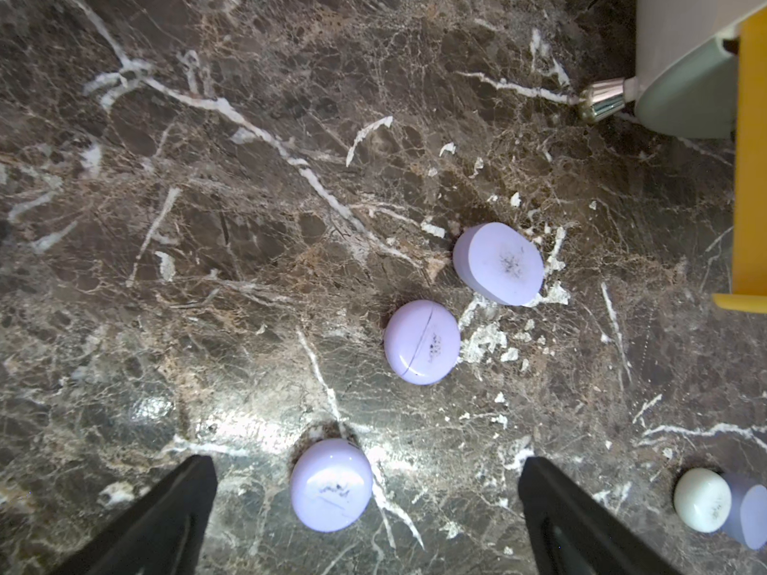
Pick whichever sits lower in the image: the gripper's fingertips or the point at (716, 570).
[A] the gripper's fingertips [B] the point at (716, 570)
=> B
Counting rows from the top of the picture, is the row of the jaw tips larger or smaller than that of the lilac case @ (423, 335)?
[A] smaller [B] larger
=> B
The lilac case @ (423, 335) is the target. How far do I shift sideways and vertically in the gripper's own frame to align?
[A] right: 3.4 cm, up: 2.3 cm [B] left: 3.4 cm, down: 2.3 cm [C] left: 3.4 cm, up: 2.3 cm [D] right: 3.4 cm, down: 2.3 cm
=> D
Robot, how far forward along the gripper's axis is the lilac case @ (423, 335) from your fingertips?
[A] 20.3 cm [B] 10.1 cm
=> B
